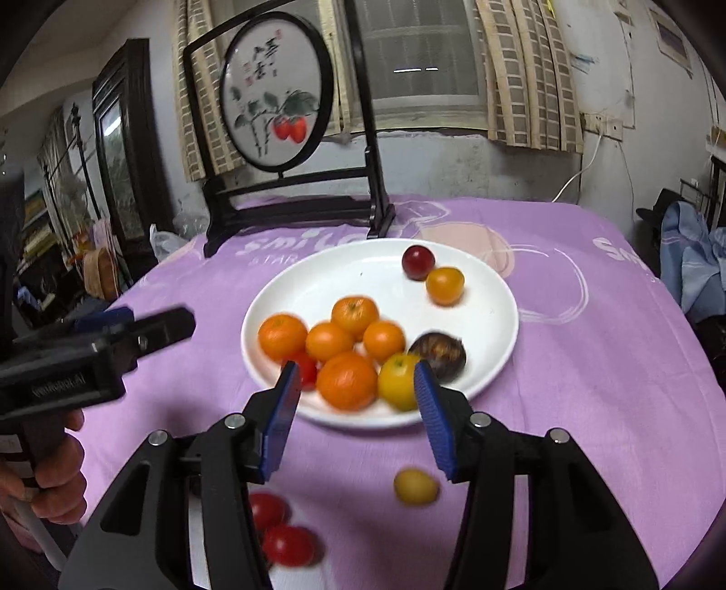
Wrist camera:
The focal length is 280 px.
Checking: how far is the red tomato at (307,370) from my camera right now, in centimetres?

19.7 cm

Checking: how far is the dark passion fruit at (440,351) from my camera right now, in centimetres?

19.2 cm

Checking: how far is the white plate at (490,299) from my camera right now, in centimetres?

24.9 cm

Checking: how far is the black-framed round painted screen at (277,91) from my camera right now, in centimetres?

33.2 cm

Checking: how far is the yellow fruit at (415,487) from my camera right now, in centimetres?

12.7 cm

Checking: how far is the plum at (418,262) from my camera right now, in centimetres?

29.8 cm

